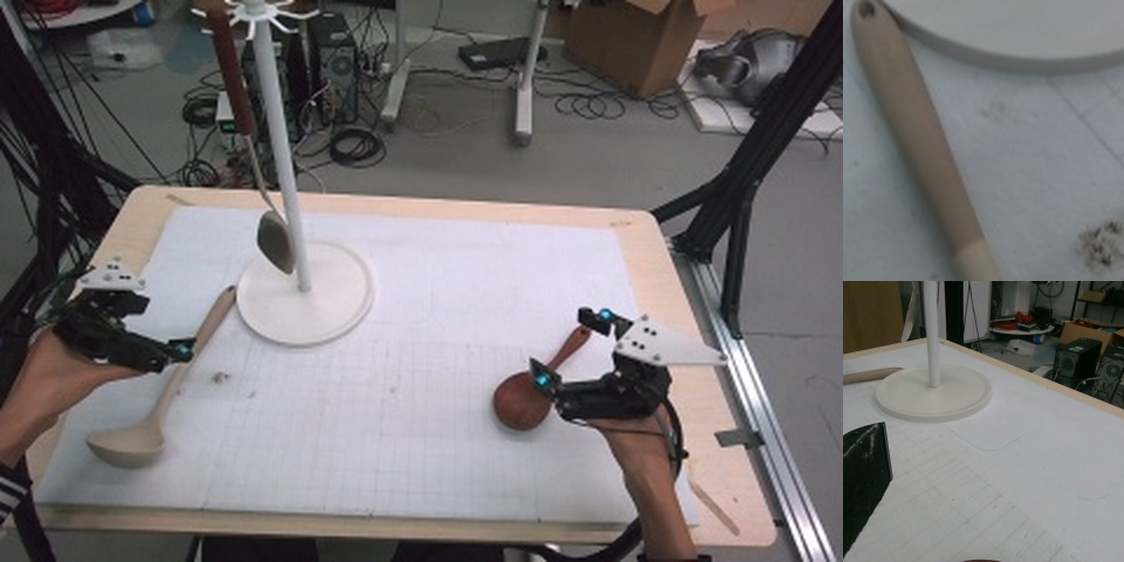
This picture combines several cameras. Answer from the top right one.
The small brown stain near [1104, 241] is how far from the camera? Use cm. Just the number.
19.3
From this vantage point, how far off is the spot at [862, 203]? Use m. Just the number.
0.201
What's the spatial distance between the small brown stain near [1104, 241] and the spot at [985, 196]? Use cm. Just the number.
5.0
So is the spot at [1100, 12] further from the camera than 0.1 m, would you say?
yep
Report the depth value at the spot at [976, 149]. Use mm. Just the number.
210
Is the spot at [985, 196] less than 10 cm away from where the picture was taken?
nope
